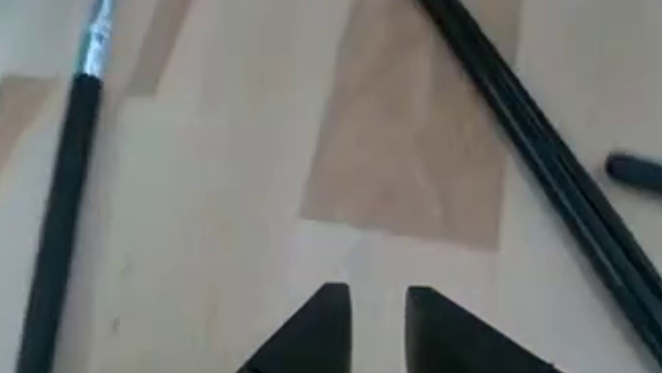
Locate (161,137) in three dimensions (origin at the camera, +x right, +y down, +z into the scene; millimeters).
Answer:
(-43, -12, 166)

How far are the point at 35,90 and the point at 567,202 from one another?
137mm

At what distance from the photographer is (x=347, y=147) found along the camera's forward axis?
0.538 ft

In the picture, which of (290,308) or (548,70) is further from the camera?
(548,70)

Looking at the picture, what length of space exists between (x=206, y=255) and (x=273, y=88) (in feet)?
0.16

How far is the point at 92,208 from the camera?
6.19 inches

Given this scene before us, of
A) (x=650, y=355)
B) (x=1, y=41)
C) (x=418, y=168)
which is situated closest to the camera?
(x=650, y=355)

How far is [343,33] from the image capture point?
7.10 inches

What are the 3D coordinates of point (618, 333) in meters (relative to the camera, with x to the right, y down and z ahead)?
(0.061, 0.031, 0.142)

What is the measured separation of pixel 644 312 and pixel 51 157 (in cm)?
14.1

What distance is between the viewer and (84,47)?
17.3 centimetres

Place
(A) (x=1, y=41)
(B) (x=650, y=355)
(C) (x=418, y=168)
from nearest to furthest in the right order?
(B) (x=650, y=355) < (C) (x=418, y=168) < (A) (x=1, y=41)

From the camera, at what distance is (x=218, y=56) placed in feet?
0.58

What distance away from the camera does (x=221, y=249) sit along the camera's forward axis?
152mm

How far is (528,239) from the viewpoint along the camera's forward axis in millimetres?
152

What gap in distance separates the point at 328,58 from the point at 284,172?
1.42 inches

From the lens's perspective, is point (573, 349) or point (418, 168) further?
point (418, 168)

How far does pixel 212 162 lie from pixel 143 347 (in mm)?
47

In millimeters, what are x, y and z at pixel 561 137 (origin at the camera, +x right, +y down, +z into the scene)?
(56, -12, 164)

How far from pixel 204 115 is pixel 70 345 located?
6.4 centimetres

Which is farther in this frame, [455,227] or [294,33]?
[294,33]

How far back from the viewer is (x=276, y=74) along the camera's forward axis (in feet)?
0.57

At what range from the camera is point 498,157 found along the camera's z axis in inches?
6.37
